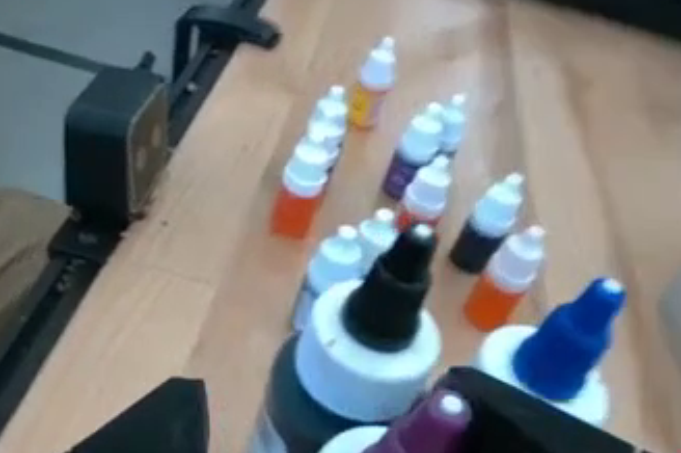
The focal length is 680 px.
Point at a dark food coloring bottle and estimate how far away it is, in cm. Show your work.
Pixel: (495, 212)
Endpoints: (463, 268), (517, 175)
Size in the image = √((517 − 463)² + (268 − 175)²) = 108 px
True size ≈ 4.7 cm
Depth = focal length × true size ÷ size in the image = 680 × 4.7 ÷ 108 = 29.6 cm
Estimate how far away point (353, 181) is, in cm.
33.7
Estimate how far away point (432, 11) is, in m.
0.522
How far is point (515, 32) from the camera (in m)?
0.525
